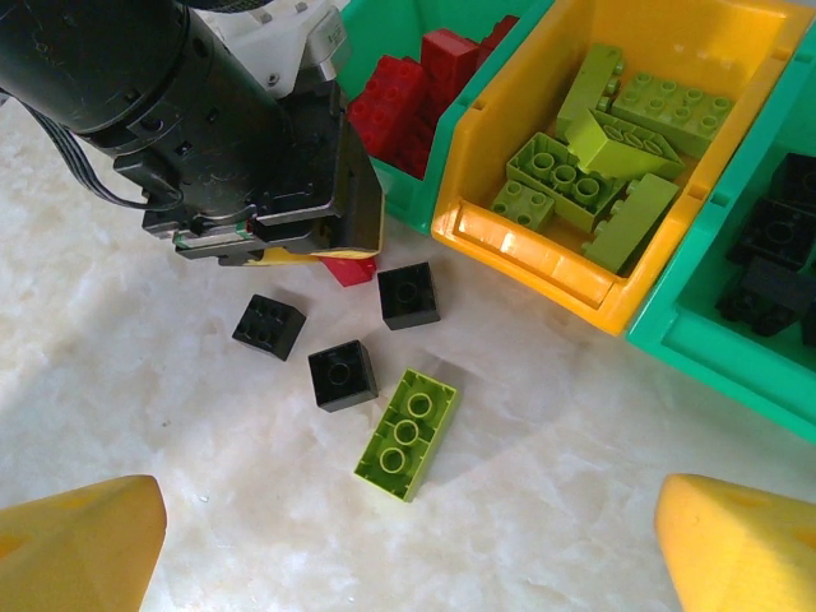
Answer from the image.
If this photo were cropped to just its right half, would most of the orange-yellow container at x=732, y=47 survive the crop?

yes

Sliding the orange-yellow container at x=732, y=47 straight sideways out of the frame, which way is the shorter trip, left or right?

right

